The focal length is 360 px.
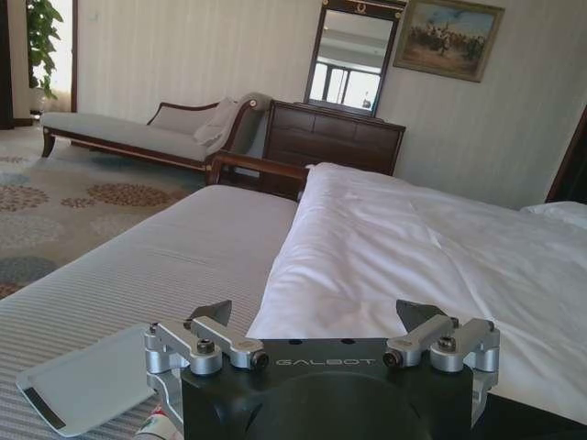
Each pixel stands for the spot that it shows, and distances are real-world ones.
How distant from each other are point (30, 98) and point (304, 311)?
5339 mm

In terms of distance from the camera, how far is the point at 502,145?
3401mm

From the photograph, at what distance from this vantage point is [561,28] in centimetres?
309.0

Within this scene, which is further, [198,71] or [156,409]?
[198,71]

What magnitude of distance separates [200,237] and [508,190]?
11.253 ft

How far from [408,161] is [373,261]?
122.38 inches

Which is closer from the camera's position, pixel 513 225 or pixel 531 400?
pixel 531 400

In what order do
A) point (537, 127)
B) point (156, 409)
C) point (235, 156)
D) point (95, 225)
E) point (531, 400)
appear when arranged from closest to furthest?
point (531, 400) → point (156, 409) → point (235, 156) → point (95, 225) → point (537, 127)

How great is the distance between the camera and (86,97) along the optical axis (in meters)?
3.73

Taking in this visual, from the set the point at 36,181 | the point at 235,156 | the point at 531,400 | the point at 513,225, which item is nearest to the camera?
the point at 531,400

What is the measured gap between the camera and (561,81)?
3199 mm

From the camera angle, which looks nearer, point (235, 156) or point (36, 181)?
point (235, 156)

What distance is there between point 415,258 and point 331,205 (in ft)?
1.20

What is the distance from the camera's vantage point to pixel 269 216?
136.2cm

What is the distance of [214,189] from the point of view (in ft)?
5.24

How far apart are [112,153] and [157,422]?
11.490ft

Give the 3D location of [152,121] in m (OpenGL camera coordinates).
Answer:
(-1.436, 1.038, -3.620)

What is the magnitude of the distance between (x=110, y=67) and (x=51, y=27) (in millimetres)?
1669

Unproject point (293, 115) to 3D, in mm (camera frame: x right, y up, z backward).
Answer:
(-22, 935, -3083)

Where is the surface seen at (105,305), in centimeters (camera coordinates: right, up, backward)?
(-34.6, -14.7, -65.2)

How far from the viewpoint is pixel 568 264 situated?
2.858 ft

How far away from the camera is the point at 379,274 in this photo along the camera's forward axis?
612mm

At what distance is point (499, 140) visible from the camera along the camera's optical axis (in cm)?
339.4
